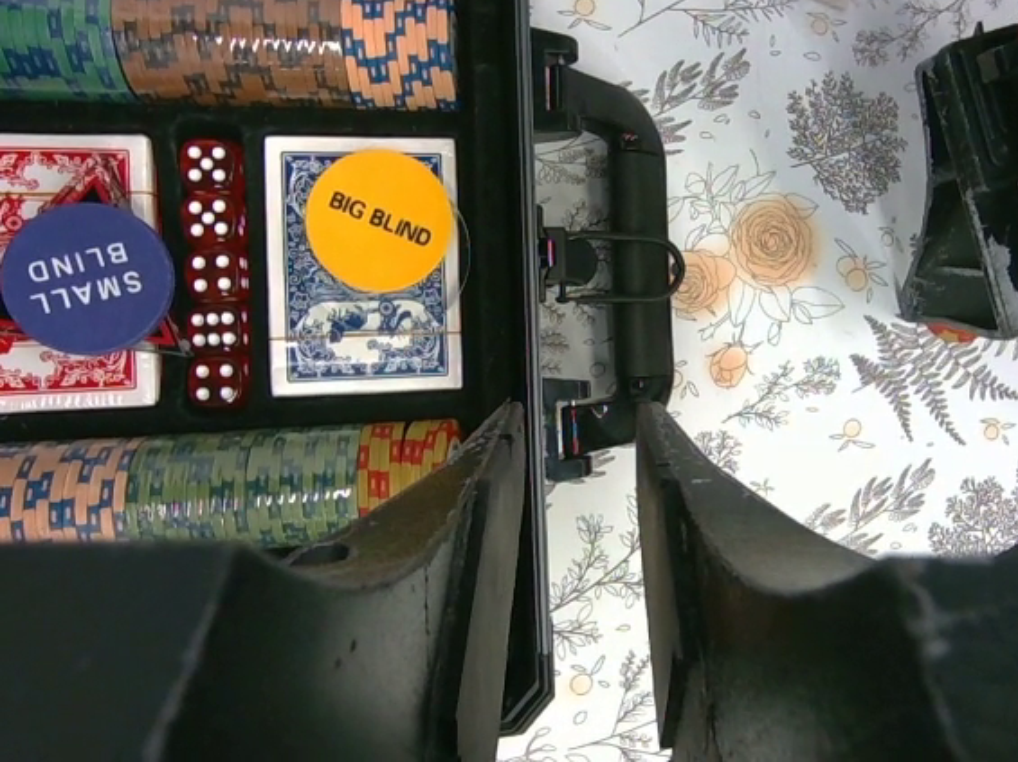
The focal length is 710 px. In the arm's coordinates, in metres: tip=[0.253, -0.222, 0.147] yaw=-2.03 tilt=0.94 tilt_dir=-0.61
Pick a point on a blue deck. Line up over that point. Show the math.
Blue deck: at (363, 339)
Going straight down, the gripper lands at: (511, 399)
Offset right in the image: about -0.054 m
Offset up in the image: about 0.022 m
Image right, in the arm's axes = (cos(yaw), sin(yaw)) = (cos(-2.03), sin(-2.03)) = (-0.443, -0.896)
Image up, in the arm's axes = (-sin(yaw), cos(yaw)) = (0.896, -0.443)
Move = offset right * image right + offset up * image up = -0.054 * (-0.443, -0.896) + 0.022 * (0.896, -0.443) = (0.044, 0.039) m
Target = tip + move = (0.253, -0.222) + (0.044, 0.039) = (0.297, -0.183) m
Distance to move = sqrt(0.044^2 + 0.039^2) = 0.059 m
Lined up to begin with (within 0.02 m)? 0.059 >= 0.02, so no
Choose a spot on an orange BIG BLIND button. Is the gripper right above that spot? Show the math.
Orange BIG BLIND button: at (379, 220)
Going straight down, the gripper lands at: (511, 399)
Offset right in the image: about -0.049 m
Offset up in the image: about 0.061 m
Image right, in the arm's axes = (cos(yaw), sin(yaw)) = (cos(-2.03), sin(-2.03)) = (-0.443, -0.896)
Image up, in the arm's axes = (-sin(yaw), cos(yaw)) = (0.896, -0.443)
Move = offset right * image right + offset up * image up = -0.049 * (-0.443, -0.896) + 0.061 * (0.896, -0.443) = (0.076, 0.017) m
Target = tip + move = (0.253, -0.222) + (0.076, 0.017) = (0.329, -0.205) m
Distance to move = sqrt(0.076^2 + 0.017^2) = 0.078 m
Lined up (within 0.02 m)? 0.078 >= 0.02, so no
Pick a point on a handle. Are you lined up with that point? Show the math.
Handle: at (613, 240)
Going straight down, the gripper lands at: (511, 399)
Offset right in the image: about 0.037 m
Offset up in the image: about 0.061 m
Image right, in the arm's axes = (cos(yaw), sin(yaw)) = (cos(-2.03), sin(-2.03)) = (-0.443, -0.896)
Image up, in the arm's axes = (-sin(yaw), cos(yaw)) = (0.896, -0.443)
Move = offset right * image right + offset up * image up = 0.037 * (-0.443, -0.896) + 0.061 * (0.896, -0.443) = (0.038, -0.060) m
Target = tip + move = (0.253, -0.222) + (0.038, -0.060) = (0.291, -0.282) m
Distance to move = sqrt(0.038^2 + (-0.060)^2) = 0.071 m
Lined up (within 0.02 m)? 0.071 >= 0.02, so no
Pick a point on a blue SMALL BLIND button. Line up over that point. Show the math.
Blue SMALL BLIND button: at (85, 276)
Going straight down, the gripper lands at: (511, 399)
Offset right in the image: about -0.136 m
Offset up in the image: about 0.041 m
Image right, in the arm's axes = (cos(yaw), sin(yaw)) = (cos(-2.03), sin(-2.03)) = (-0.443, -0.896)
Image up, in the arm's axes = (-sin(yaw), cos(yaw)) = (0.896, -0.443)
Move = offset right * image right + offset up * image up = -0.136 * (-0.443, -0.896) + 0.041 * (0.896, -0.443) = (0.097, 0.104) m
Target = tip + move = (0.253, -0.222) + (0.097, 0.104) = (0.350, -0.118) m
Distance to move = sqrt(0.097^2 + 0.104^2) = 0.142 m
Lined up to begin with (within 0.02 m)? 0.142 >= 0.02, so no
